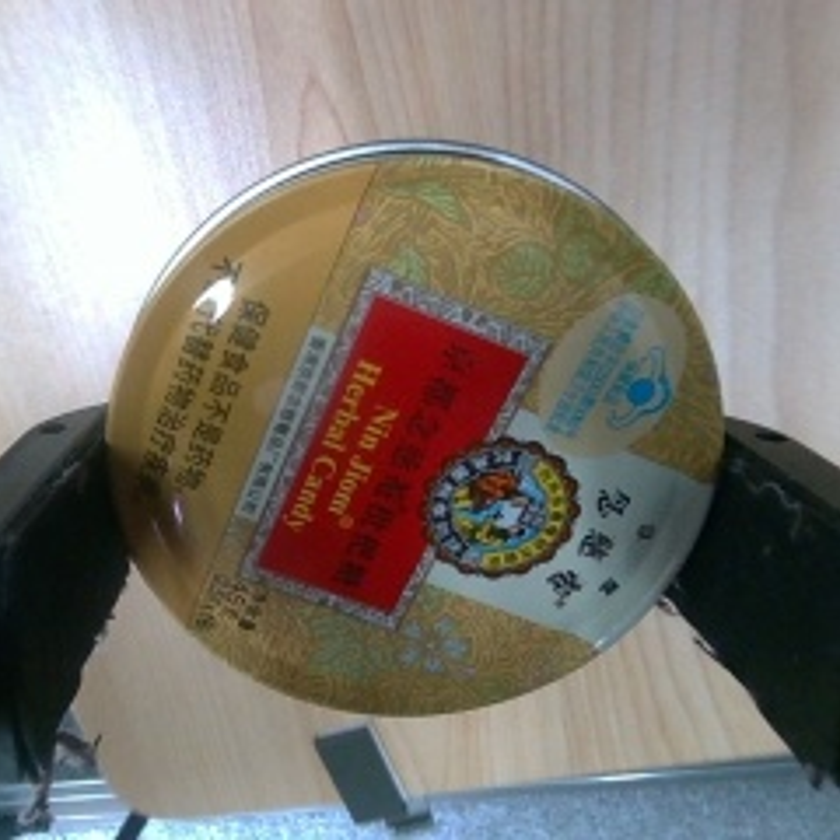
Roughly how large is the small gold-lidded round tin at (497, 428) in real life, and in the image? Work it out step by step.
Actual span ≈ 6.8 cm
Endpoints: (110, 428), (719, 428)
Apparent span = 719 − 110 = 609 px
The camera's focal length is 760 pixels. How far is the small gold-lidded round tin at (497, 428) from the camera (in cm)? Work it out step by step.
Depth = focal length × actual span ÷ apparent span = 760 × 6.8 ÷ 609 = 8.5 cm
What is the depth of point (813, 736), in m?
0.074
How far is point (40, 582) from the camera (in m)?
0.072
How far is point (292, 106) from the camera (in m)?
0.189
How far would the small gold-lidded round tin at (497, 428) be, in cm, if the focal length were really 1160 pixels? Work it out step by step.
Depth = focal length × actual span ÷ apparent span = 1160 × 6.8 ÷ 609 = 13.0 cm
